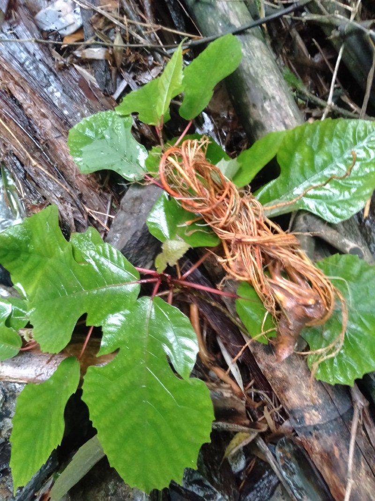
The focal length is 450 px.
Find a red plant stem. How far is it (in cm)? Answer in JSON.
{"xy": [205, 289], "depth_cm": 34.8}
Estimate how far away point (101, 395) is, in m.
0.311
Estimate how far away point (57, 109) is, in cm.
42.3
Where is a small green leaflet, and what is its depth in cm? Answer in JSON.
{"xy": [149, 395], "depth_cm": 31.2}
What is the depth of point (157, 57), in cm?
45.3
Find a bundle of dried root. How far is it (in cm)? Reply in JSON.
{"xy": [253, 247], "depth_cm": 33.2}
